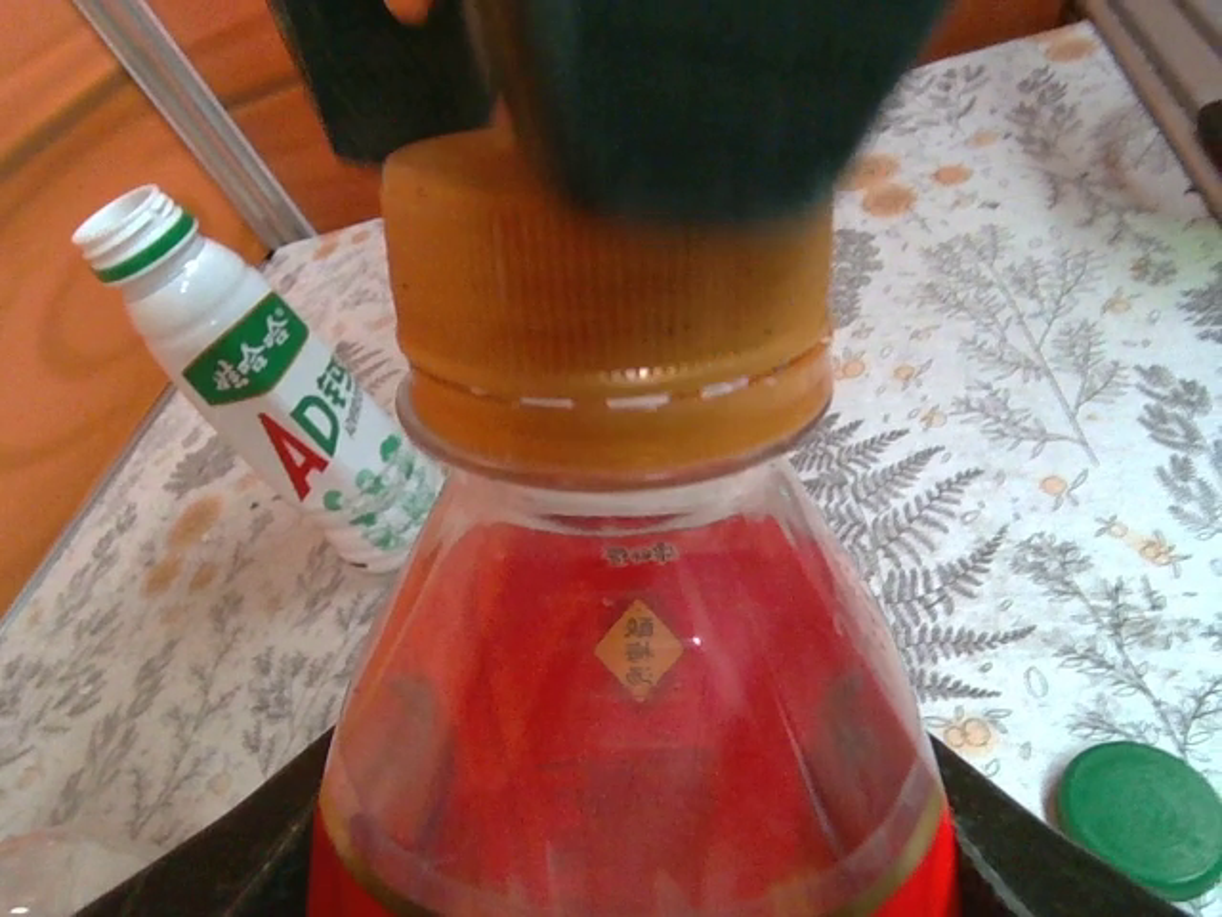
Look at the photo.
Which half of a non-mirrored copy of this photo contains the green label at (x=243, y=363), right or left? left
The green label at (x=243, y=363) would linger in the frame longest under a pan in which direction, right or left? left
